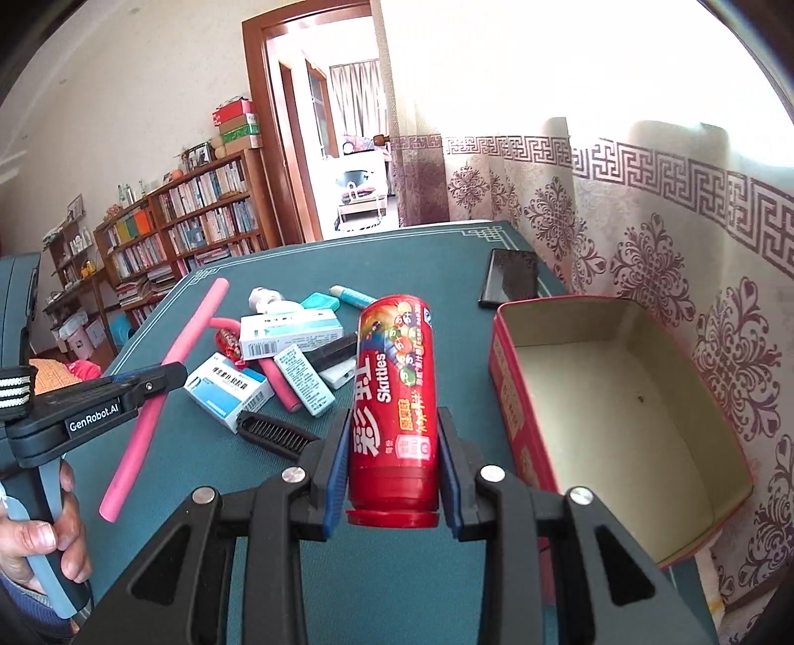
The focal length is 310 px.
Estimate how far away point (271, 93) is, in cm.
130.8
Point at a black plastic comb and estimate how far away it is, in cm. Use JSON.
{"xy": [277, 435], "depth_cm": 24.7}
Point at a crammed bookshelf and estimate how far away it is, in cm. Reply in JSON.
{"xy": [213, 214], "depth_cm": 159.3}
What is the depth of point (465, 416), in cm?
25.3
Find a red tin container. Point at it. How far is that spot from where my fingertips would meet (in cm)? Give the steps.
Where the fingertips would meet: at (394, 423), depth ~ 12.9 cm
Red tin container: at (395, 439), depth ~ 9.5 cm
Ahead = object depth - fingertip depth = 9.5 - 12.9 = -3.4 cm
Right of the fingertips ~ 0.0 cm
Down from the fingertips ~ -0.4 cm
Distance = sqrt(ahead**2 + right**2 + down**2) = sqrt((-3.4)**2 + 0.0**2 + (-0.4)**2) = 3.4 cm
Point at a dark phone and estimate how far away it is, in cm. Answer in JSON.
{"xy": [511, 278], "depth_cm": 40.5}
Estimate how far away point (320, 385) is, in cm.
26.2
